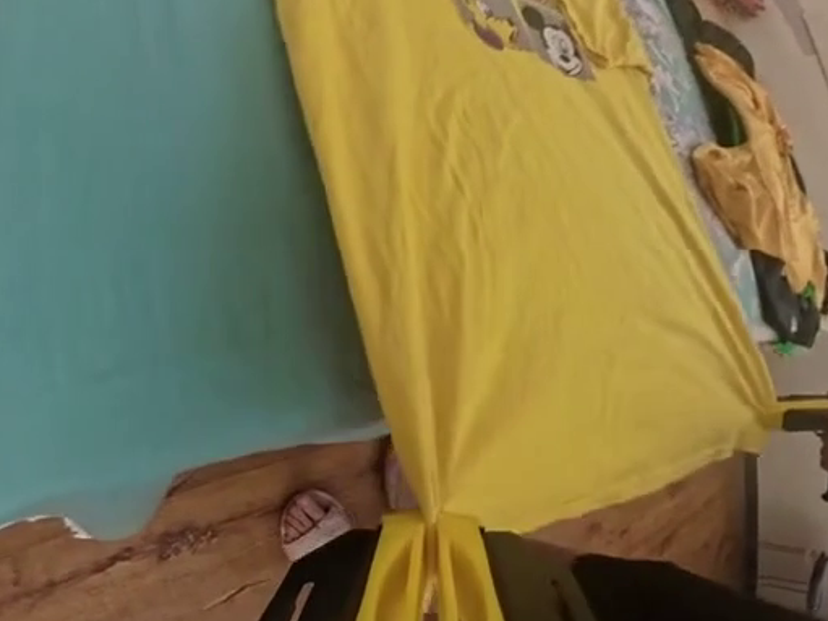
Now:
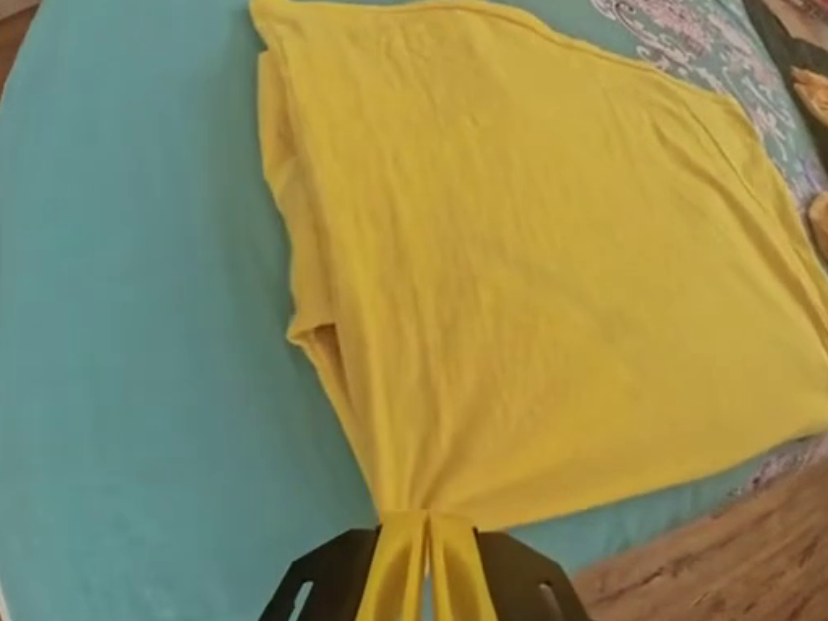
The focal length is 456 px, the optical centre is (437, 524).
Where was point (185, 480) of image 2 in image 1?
[141, 238]
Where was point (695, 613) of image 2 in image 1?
[578, 532]
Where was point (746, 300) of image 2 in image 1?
[635, 197]
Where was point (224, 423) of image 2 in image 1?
[186, 193]
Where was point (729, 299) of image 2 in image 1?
[621, 191]
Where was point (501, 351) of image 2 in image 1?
[435, 177]
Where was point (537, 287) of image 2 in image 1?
[465, 140]
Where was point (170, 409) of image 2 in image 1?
[135, 177]
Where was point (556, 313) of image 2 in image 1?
[480, 162]
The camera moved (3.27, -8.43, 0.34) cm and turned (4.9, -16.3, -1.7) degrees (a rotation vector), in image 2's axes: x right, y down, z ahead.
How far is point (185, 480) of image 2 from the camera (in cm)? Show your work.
Same point in image 1: (141, 238)
Lens distortion: too large to triangulate
Depth ≈ 16.9 cm
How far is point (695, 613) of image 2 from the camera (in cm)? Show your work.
Same point in image 1: (578, 532)
Lens distortion: too large to triangulate
Depth ≈ 105.3 cm
